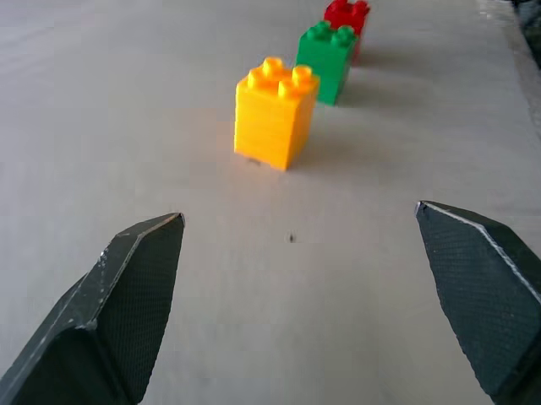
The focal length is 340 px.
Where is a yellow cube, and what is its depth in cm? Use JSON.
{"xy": [276, 96], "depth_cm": 15.1}
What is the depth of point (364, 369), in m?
0.102
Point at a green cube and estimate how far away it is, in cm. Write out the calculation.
Position in the image: (325, 48)
Opposite edges: (298, 53), (348, 68)
Size in the image = sqrt((348 - 298)**2 + (68 - 53)**2) = 52 px
Actual size ~ 3.3 cm
Depth = focal length * actual size / size in the image = 340 * 3.3 / 52 = 21.6 cm
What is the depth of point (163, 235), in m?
0.084
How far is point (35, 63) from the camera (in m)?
0.218
